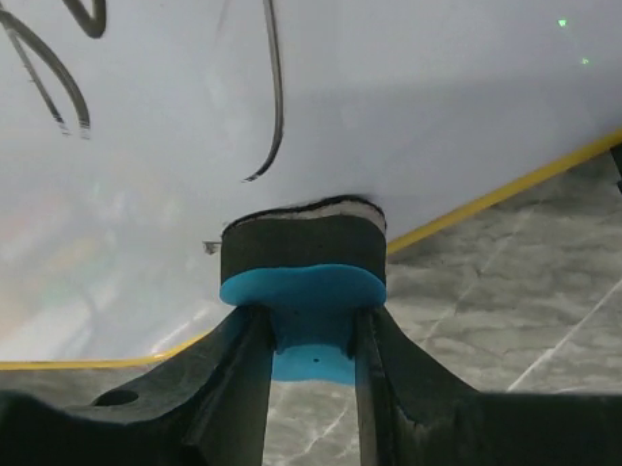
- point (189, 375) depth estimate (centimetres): 8.7
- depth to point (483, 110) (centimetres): 12.3
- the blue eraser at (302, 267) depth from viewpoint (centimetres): 12.0
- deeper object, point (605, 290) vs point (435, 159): point (605, 290)
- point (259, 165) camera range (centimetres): 13.4
